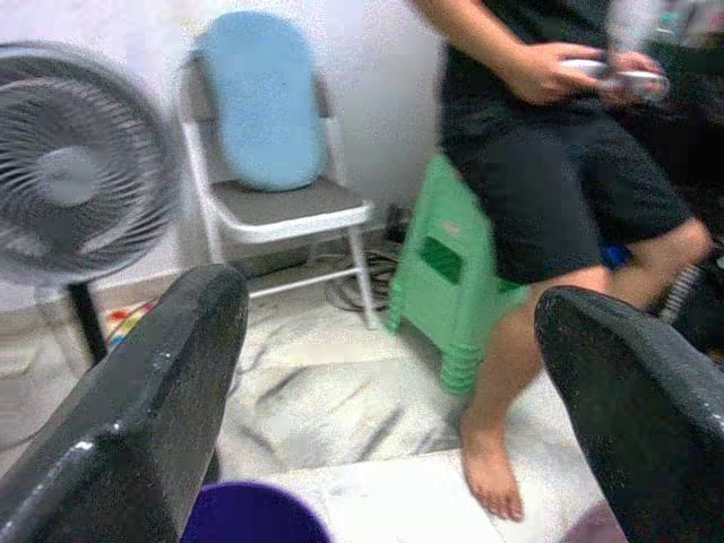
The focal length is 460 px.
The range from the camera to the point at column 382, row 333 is 130.5 cm.
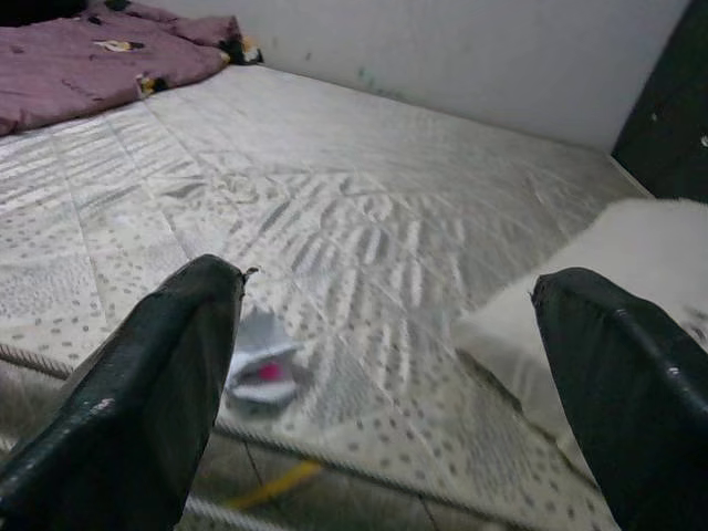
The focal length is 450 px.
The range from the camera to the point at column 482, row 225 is 76.5 cm.
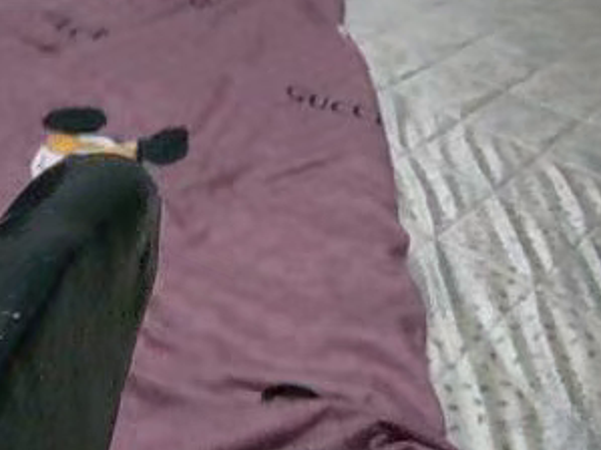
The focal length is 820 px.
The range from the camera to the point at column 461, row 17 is 102.9 cm.
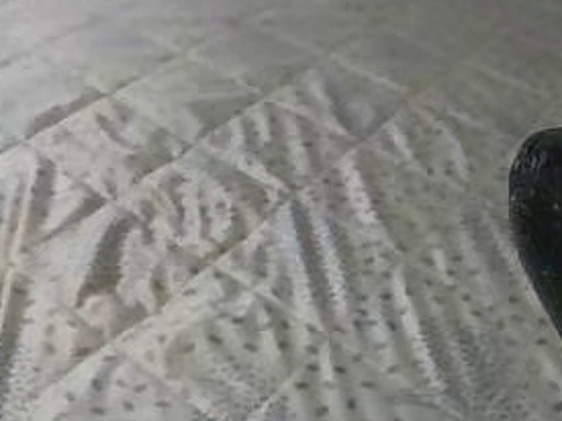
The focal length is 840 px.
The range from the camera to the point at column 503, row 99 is 76.9 cm.
